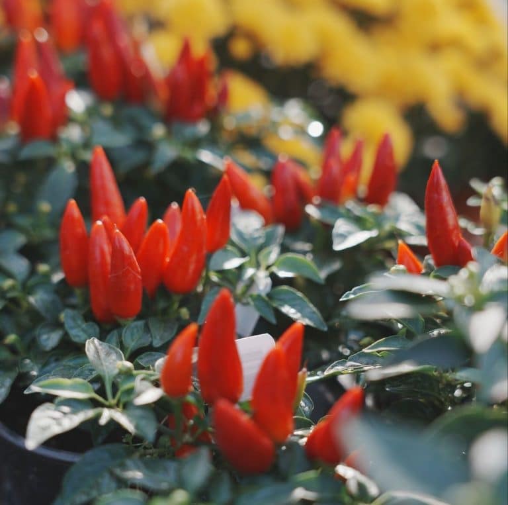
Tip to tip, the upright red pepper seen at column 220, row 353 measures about 40mm.
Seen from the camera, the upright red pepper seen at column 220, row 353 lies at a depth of 381mm.
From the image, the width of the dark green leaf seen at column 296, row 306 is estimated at 11mm.
